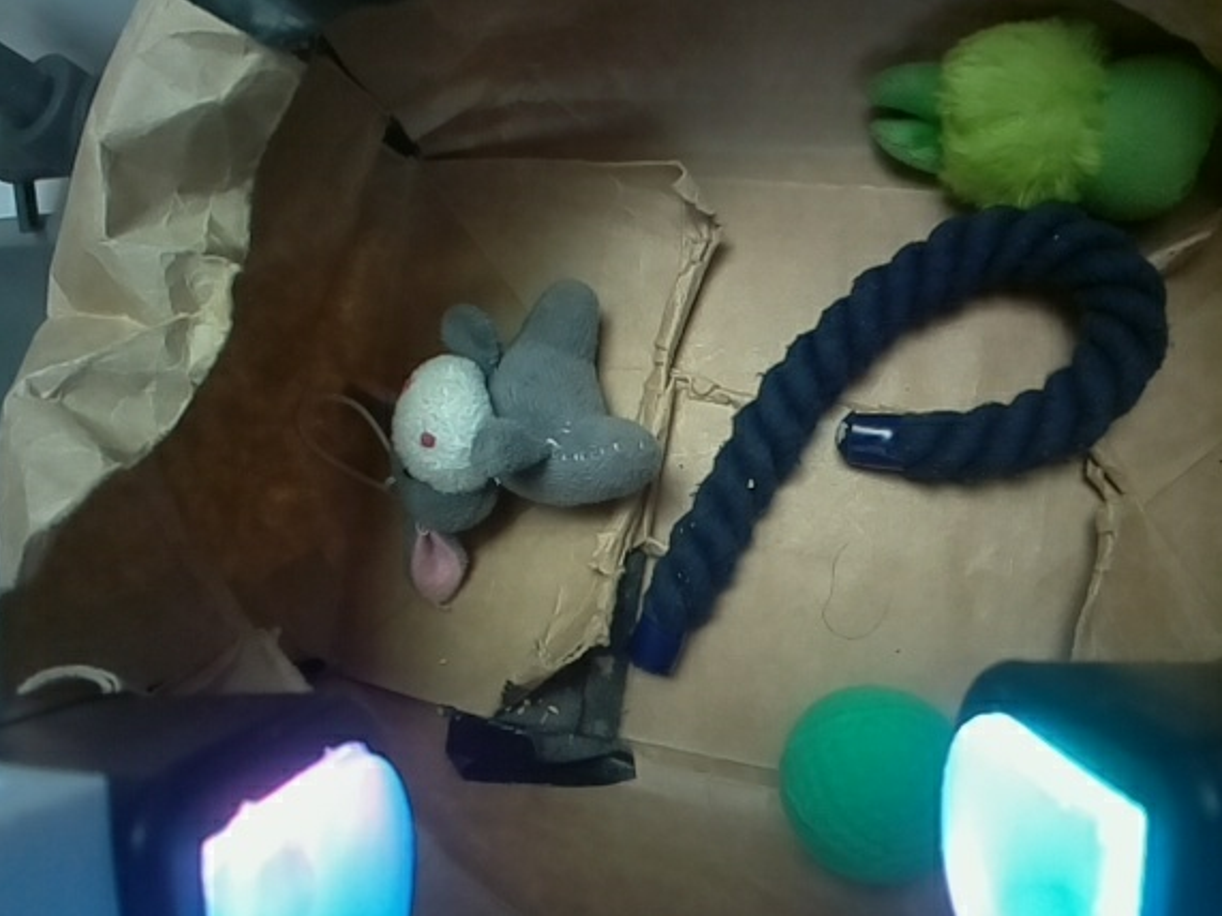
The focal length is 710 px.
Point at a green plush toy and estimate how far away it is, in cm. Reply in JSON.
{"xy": [1054, 114], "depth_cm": 14.8}
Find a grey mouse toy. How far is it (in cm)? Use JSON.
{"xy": [506, 426], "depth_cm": 15.2}
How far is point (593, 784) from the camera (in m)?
0.181
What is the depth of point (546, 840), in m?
0.183
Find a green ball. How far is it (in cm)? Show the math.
Pixel: (865, 782)
Edge pixels: (849, 877), (874, 688)
Apparent span = √((874 - 849)² + (877 - 688)²) = 191 px
Actual span ≈ 3.9 cm
Distance from the camera = focal length × actual span / apparent span = 710 × 3.9 / 191 = 14.5 cm
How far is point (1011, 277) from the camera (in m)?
0.165
